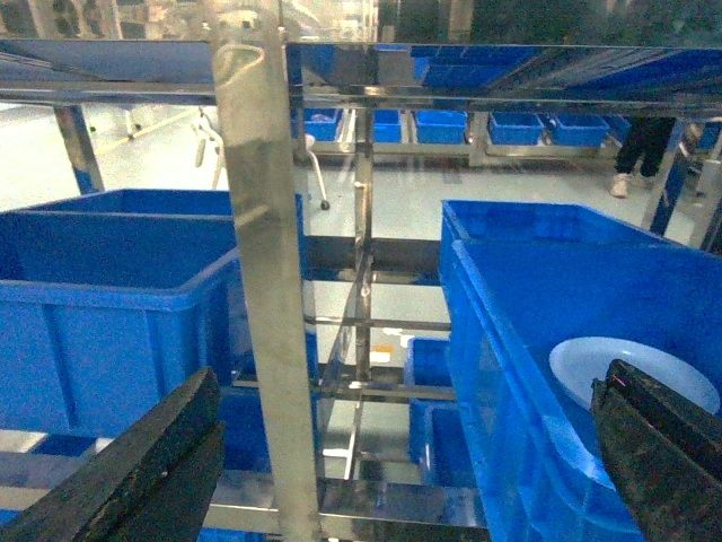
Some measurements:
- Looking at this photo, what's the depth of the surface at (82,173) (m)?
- 1.045 m
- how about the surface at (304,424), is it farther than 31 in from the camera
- no
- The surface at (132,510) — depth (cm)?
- 7.3 cm
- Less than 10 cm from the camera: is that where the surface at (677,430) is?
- yes
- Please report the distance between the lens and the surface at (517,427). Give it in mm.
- 306 mm
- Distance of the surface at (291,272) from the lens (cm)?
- 27.8 cm
